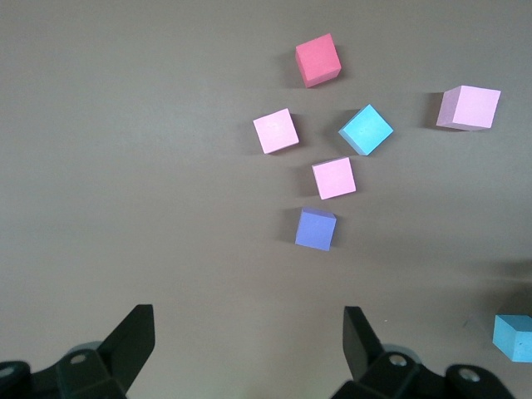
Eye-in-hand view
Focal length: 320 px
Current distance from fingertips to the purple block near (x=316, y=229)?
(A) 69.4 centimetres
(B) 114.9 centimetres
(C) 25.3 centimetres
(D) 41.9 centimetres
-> D
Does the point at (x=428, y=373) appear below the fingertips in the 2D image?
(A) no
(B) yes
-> B
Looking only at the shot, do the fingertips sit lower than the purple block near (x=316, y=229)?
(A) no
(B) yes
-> B
